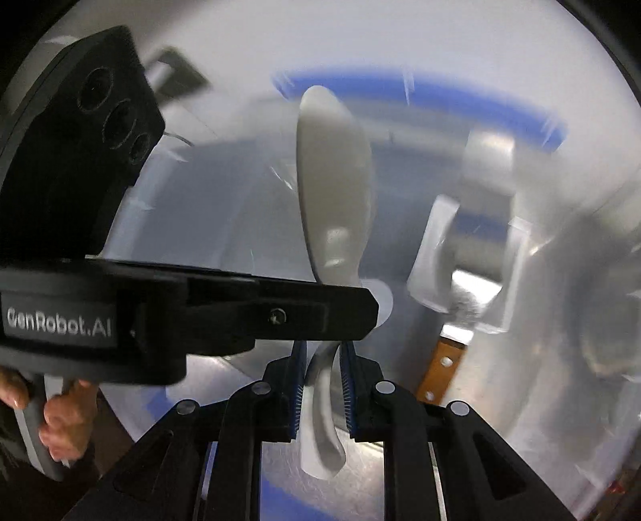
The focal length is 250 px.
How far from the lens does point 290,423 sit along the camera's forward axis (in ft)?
0.202

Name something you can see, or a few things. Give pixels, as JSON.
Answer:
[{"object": "clear plastic container", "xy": [432, 270]}, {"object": "wooden-handled utensil", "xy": [441, 373]}]

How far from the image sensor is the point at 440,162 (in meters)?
0.213

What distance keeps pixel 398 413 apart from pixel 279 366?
0.158ft

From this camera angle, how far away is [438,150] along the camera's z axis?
0.216 meters

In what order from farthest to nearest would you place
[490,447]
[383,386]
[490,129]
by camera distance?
[490,129] > [383,386] > [490,447]

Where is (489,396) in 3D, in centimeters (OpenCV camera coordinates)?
(14.6, 10.3, 15.4)

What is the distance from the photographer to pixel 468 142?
201 millimetres

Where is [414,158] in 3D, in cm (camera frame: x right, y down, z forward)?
(10.0, -12.3, 22.4)

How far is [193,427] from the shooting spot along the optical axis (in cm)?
5.5

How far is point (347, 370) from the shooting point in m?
0.087

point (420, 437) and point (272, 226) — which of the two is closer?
point (420, 437)

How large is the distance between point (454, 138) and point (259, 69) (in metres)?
0.252

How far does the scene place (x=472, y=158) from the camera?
19.7 cm

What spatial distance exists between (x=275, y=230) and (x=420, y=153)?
0.181 m

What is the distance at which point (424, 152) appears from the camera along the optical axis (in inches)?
8.73

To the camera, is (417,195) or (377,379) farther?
(417,195)

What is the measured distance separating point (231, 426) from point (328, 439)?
61 mm
